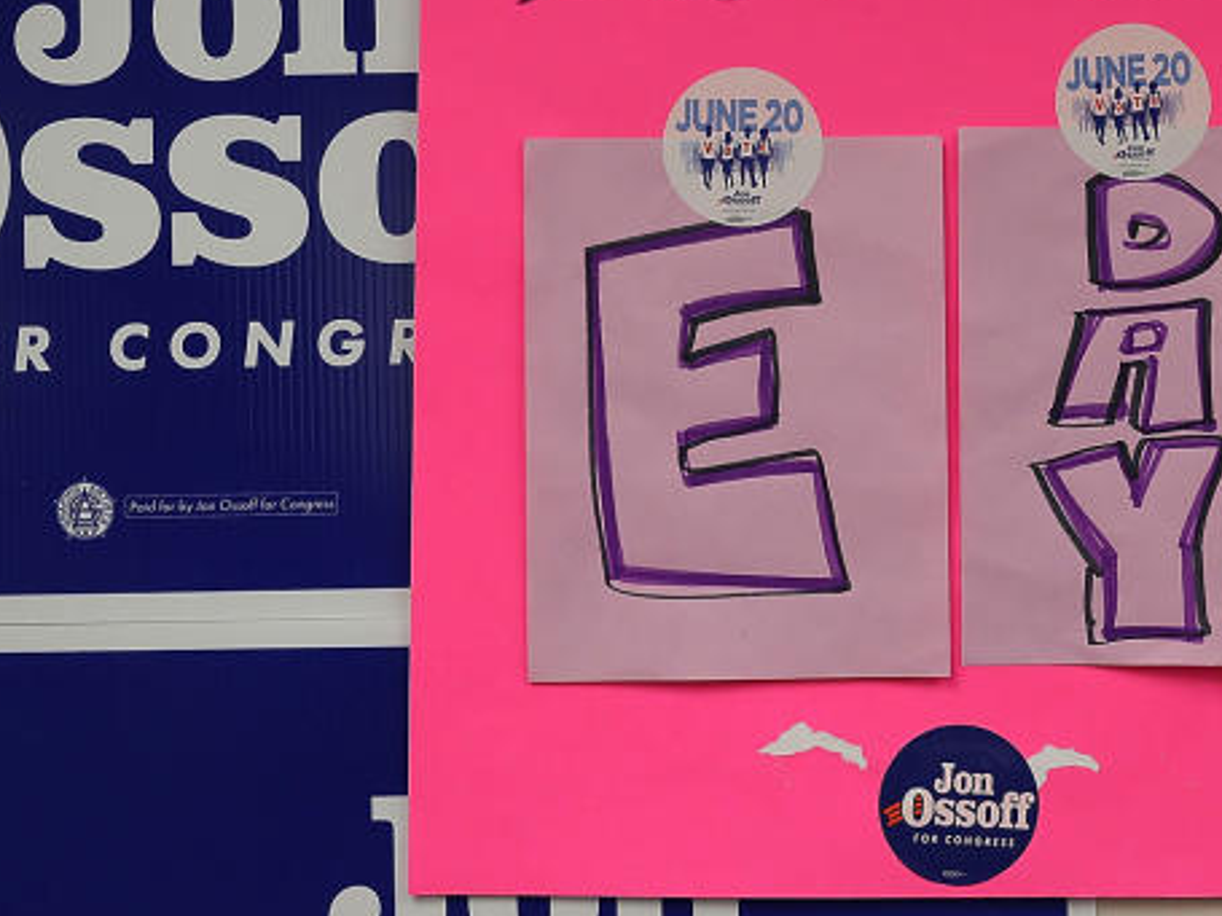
- The blue campaign sign with white text at [25, 181] is how far from the camera in cm? Format: JSON
- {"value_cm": 119.1}
- Tell me if the round june 20 sticker at [742, 146] is beyond 48 cm from the camera. Format: JSON
- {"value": true}
- Is the pink poster board at [949, 22] out past 300 cm from the camera? Format: JSON
- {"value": false}
- Tell me the distance from the viewpoint to pixel [251, 269]. Answer in cm. Format: JSON
- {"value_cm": 119.3}
- What distance separates pixel [251, 275] from the camera in cm? Format: JSON
- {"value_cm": 119.3}
